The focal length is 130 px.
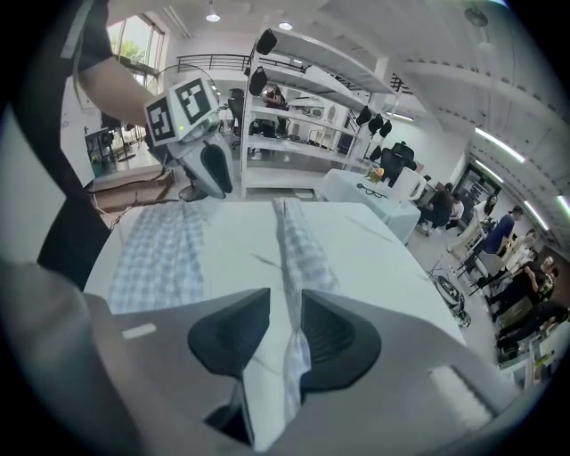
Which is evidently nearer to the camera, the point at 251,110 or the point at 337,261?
the point at 337,261

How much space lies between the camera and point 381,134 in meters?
1.540

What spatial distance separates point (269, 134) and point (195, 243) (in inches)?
114.25

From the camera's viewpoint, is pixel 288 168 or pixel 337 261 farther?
pixel 288 168

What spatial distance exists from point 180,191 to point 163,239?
178.6 centimetres

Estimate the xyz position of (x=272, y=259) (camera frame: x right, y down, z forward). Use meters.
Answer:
(-0.024, 0.058, 0.211)

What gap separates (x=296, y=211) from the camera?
0.277 meters

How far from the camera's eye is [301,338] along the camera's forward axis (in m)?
0.123

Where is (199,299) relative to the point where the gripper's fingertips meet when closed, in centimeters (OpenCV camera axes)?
(-10.3, 4.1, 2.8)

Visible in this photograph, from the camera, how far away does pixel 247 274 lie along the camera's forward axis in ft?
0.601

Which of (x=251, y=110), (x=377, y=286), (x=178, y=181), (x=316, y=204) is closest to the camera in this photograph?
(x=377, y=286)

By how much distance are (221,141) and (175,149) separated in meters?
0.087

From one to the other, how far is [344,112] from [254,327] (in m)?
5.153

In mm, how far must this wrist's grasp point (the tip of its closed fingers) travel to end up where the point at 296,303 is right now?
68

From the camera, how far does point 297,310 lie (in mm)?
149

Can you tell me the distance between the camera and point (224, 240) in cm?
21.8

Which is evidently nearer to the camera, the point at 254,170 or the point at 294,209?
the point at 294,209

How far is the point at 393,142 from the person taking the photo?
3.803 m

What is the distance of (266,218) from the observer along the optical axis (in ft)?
0.922

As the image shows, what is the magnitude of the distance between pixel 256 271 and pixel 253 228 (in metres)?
0.091

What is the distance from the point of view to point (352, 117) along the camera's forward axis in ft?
11.259

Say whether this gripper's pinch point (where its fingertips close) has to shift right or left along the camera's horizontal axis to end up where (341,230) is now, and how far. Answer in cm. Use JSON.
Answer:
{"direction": "right", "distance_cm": 13.2}

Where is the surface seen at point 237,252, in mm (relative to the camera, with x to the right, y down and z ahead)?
(-82, 47, 207)

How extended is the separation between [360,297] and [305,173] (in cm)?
227.3

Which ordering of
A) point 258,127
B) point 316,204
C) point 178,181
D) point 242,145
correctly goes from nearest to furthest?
point 316,204, point 242,145, point 178,181, point 258,127

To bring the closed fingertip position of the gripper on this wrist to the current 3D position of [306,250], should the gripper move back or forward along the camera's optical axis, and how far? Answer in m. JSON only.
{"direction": "forward", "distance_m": 0.087}

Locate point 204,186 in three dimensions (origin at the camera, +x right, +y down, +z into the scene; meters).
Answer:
(-0.140, -0.062, 0.199)
